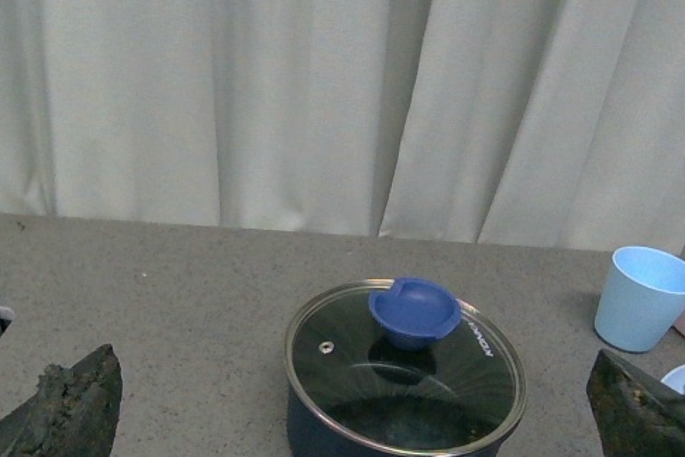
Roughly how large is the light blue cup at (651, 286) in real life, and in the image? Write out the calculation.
Actual size: about 10.4 cm
Edges: (632, 351), (662, 251)
Apparent size = sqrt((662 - 632)^2 + (351 - 251)^2) = 104 px
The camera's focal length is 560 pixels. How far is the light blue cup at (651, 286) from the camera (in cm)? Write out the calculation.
Distance from the camera = focal length * actual size / apparent size = 560 * 10.4 / 104 = 56.0 cm
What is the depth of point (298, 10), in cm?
56.7
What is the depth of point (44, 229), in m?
0.69
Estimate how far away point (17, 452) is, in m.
0.07
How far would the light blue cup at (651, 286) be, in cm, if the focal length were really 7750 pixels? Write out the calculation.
Distance from the camera = focal length * actual size / apparent size = 7750 * 10.4 / 104 = 775.0 cm
